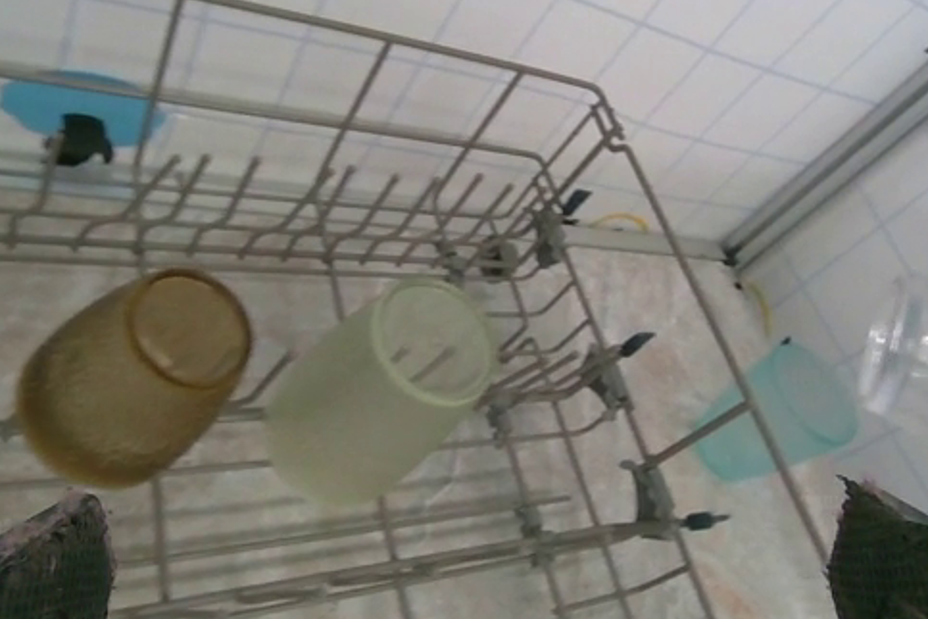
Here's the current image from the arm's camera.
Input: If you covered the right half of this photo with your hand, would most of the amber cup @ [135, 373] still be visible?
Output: yes
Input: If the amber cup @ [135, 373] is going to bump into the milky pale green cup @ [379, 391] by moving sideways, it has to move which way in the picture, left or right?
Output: right
